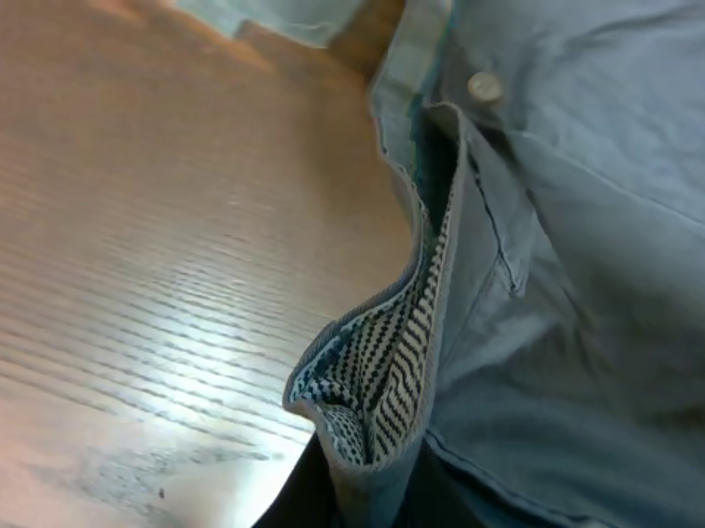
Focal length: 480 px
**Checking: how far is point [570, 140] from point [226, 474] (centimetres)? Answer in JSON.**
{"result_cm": 25}

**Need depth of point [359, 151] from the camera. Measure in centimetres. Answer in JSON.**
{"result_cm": 23}

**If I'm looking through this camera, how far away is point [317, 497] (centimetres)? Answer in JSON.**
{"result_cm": 6}

